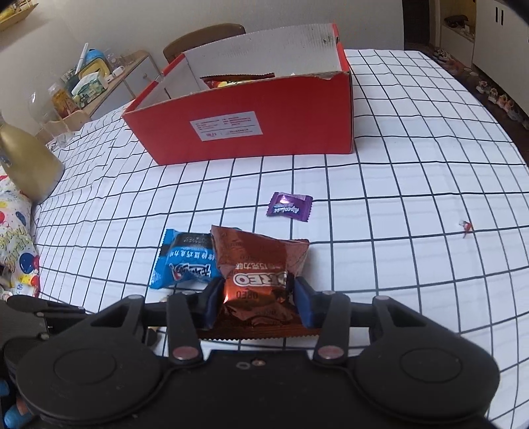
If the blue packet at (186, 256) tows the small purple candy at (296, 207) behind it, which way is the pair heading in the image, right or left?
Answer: left
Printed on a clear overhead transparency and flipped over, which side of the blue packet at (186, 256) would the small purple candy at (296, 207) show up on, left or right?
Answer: left
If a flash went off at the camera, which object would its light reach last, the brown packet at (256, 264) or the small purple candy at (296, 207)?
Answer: the small purple candy
